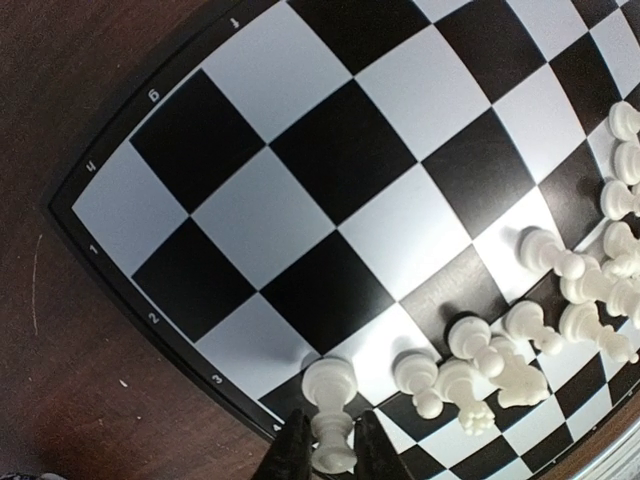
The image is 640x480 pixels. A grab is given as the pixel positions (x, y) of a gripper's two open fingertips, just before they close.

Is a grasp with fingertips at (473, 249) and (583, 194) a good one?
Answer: No

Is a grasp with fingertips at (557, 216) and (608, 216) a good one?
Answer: No

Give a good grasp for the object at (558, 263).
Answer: [[526, 218], [551, 286]]

